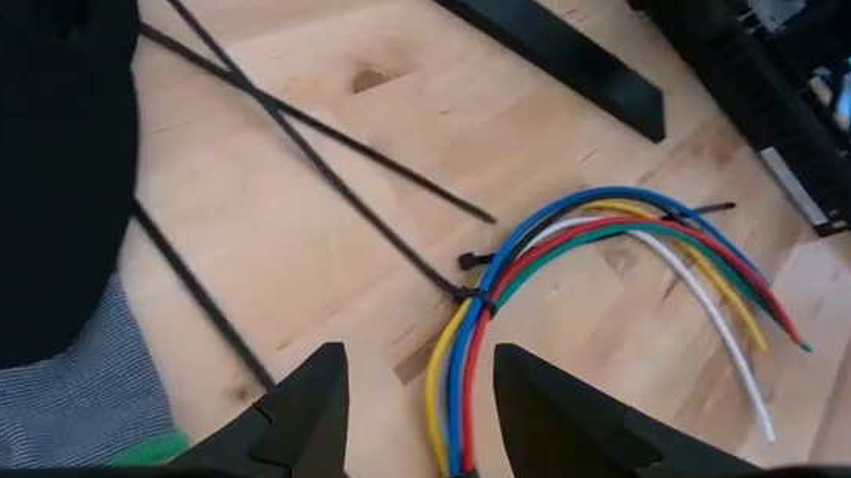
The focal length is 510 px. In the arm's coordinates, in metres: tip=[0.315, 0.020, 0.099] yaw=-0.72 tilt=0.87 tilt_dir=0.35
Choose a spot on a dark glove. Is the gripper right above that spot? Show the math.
Dark glove: at (3, 182)
Going straight down, the gripper lands at: (275, 419)
Gap right in the picture ≈ -0.102 m
Gap up in the picture ≈ 0.068 m
Picture right, in the arm's axes = (cos(yaw), sin(yaw)) = (cos(-0.72), sin(-0.72)) = (0.752, -0.659)
Picture up, in the arm's axes = (-sin(yaw), cos(yaw)) = (0.659, 0.752)
Move = gap right × picture right + gap up × picture up = -0.102 × (0.752, -0.659) + 0.068 × (0.659, 0.752) = (-0.032, 0.118) m
Goal = tip + move = (0.315, 0.020) + (-0.032, 0.118) = (0.283, 0.138) m
Length of the move = √((-0.032)² + 0.118²) = 0.122 m
Lined up (within 0.02 m)? 0.122 ≥ 0.02, so no
